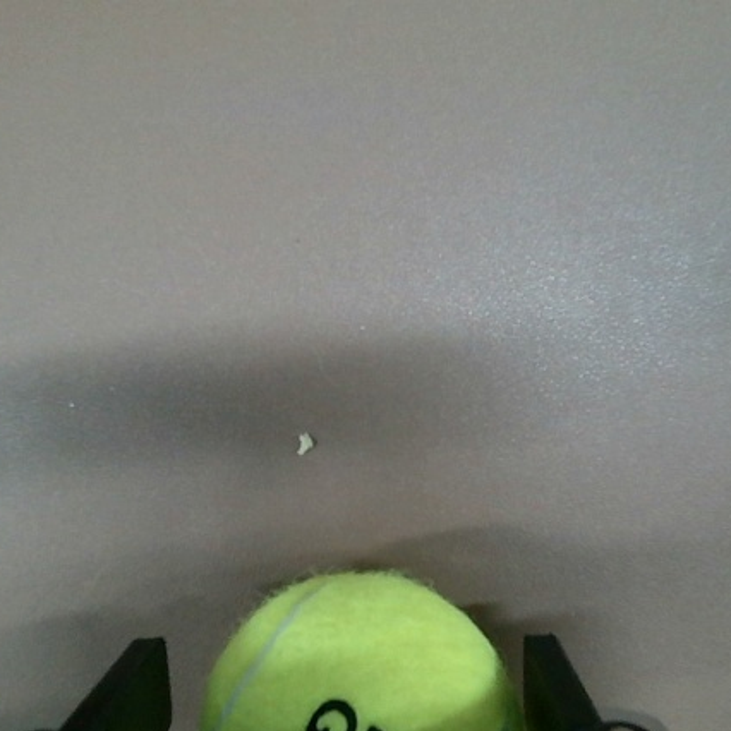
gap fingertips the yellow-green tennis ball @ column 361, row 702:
4.3 cm
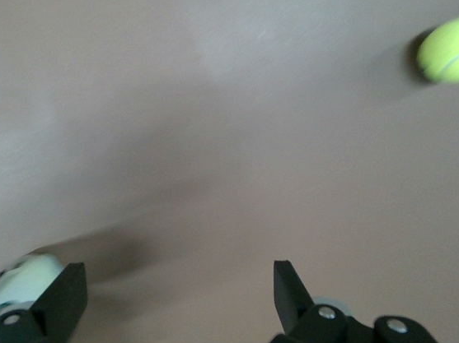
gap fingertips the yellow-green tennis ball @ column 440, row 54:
37.8 cm
